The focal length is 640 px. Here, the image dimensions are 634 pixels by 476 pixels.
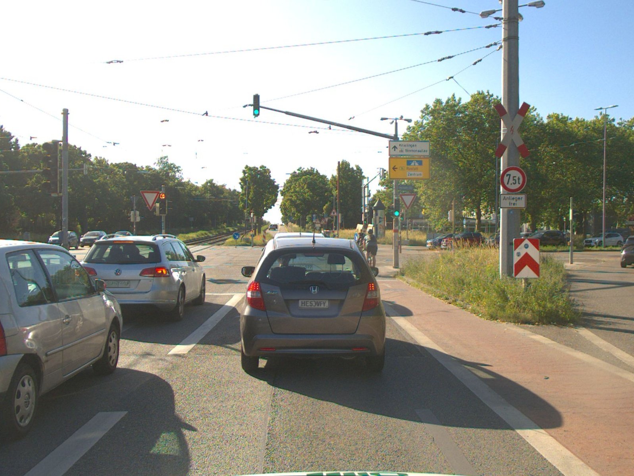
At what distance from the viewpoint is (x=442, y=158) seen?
74.8m

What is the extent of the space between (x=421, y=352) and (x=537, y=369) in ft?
5.30

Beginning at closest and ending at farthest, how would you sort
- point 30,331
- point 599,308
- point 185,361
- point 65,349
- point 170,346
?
point 30,331
point 65,349
point 185,361
point 170,346
point 599,308

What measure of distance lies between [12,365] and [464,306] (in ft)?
37.1

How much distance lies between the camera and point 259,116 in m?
26.6

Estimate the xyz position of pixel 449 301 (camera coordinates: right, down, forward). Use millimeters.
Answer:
(3178, 1449, 15310)

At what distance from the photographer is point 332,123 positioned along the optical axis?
28.5m

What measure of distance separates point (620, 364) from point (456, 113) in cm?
7275

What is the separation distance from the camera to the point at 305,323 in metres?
6.83

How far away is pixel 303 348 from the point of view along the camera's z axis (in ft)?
21.9

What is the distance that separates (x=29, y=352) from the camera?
4.88 meters

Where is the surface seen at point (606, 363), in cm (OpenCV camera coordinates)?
(364, 150, 802)

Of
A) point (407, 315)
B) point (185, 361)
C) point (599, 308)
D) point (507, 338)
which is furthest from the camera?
point (599, 308)

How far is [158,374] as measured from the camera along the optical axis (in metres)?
7.17

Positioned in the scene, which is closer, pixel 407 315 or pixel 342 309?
pixel 342 309

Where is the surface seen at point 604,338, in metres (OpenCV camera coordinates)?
(4.56, 1.52, 10.11)

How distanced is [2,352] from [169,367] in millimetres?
3023

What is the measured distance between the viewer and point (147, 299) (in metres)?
10.7

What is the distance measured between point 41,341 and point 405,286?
50.3ft

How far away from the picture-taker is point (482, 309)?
43.1 ft

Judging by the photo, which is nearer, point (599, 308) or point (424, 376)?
point (424, 376)

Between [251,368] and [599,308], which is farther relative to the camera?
[599,308]

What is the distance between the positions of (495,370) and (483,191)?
68.6 meters
